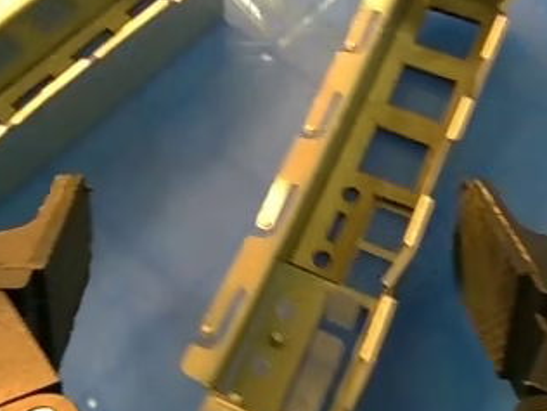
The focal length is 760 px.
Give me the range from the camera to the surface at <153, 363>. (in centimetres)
The camera is 16.6 cm from the surface at <153, 363>.
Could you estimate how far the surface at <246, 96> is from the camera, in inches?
About 7.7 in from the camera.
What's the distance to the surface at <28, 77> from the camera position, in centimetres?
It's 19.0 cm away.
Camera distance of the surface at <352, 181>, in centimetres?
Approximately 17.4 cm.
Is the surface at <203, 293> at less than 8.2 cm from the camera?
No.
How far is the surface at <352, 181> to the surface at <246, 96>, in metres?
The distance is about 0.040 m.
